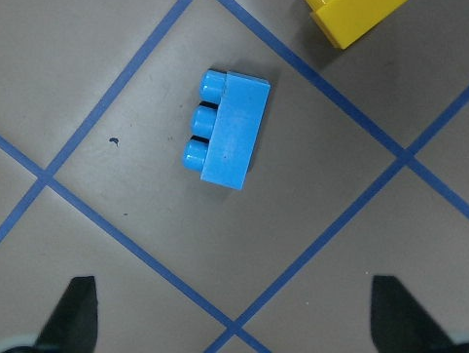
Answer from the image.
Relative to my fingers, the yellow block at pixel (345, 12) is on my right.
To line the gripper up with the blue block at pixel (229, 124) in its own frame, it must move three centimetres up.
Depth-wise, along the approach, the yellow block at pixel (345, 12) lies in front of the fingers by twenty-one centimetres.
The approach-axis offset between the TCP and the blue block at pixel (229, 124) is twenty-three centimetres.
